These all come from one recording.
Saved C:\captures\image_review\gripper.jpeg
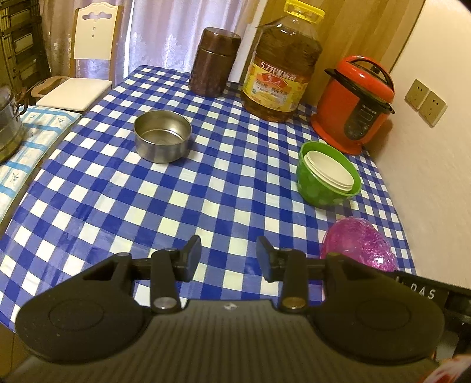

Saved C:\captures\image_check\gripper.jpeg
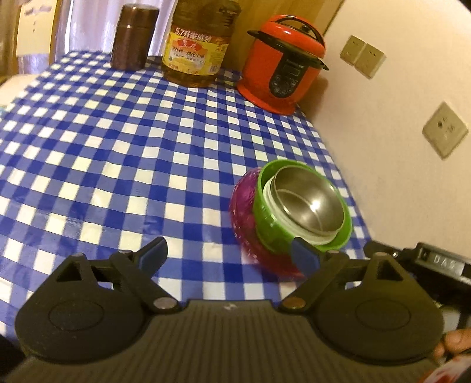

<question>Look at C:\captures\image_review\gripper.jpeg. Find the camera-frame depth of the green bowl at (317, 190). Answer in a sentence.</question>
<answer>It's about 377 mm away.</answer>
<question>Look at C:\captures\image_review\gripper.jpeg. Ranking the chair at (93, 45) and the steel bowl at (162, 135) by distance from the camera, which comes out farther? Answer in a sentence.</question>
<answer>The chair is the more distant one.</answer>
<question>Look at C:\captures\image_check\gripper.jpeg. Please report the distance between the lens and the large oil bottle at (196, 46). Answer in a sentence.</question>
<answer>It's 445 mm away.</answer>
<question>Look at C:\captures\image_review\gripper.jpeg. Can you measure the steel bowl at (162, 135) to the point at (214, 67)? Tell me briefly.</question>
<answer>Roughly 263 mm.</answer>
